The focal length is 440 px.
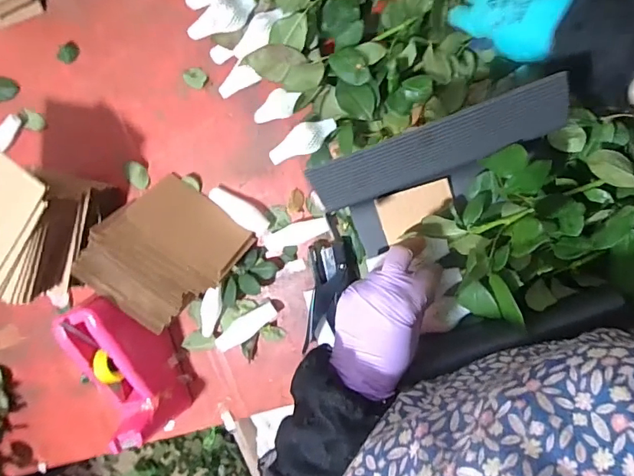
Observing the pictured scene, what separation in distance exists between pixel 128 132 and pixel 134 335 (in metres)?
0.270

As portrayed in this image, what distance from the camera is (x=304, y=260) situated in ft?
1.947

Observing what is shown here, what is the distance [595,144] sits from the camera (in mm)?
400

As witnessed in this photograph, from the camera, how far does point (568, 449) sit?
23.0 cm

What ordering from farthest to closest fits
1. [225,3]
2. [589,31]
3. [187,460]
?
1. [187,460]
2. [225,3]
3. [589,31]

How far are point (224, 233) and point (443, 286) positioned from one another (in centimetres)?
28.8

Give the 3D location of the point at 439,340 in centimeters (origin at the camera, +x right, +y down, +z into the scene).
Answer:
(12.2, 10.0, 44.0)

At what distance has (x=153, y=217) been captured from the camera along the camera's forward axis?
57.3cm

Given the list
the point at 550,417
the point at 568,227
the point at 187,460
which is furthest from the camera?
the point at 187,460

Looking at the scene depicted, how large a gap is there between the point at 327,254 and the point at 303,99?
19.4 cm

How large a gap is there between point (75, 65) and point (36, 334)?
0.399 m

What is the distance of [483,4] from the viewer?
0.392 meters

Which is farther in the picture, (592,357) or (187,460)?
(187,460)

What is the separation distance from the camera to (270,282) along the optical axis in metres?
0.594

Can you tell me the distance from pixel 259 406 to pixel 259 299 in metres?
0.162

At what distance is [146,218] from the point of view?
57.0 cm

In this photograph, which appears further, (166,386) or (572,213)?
(166,386)

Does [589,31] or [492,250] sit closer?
[589,31]

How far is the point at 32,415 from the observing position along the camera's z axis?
737 millimetres

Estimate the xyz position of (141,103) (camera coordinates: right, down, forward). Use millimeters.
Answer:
(-232, -181, 595)

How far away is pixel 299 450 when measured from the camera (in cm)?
38.1

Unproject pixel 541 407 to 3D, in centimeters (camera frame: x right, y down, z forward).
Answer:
(13.0, 9.6, 25.5)

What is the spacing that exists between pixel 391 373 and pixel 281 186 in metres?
0.294
